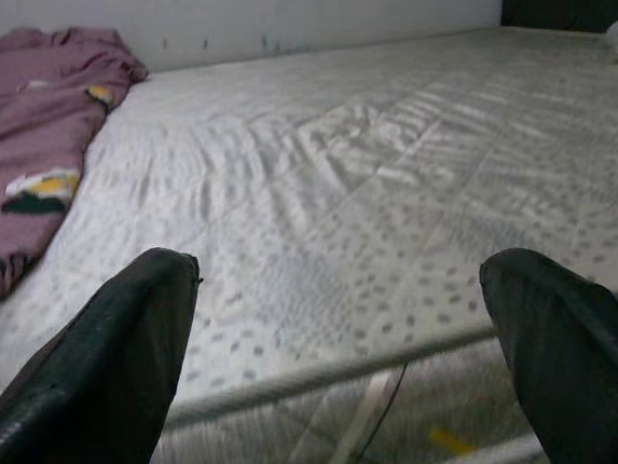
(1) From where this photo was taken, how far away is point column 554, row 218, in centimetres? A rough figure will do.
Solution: 36 centimetres
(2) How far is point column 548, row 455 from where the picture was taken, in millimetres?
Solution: 80 millimetres
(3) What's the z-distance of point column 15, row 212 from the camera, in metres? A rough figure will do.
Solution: 0.44 metres
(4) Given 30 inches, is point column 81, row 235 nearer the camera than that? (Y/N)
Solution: Y
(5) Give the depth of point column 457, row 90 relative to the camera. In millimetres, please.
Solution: 791 millimetres
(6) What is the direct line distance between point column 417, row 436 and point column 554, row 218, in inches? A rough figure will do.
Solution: 9 inches
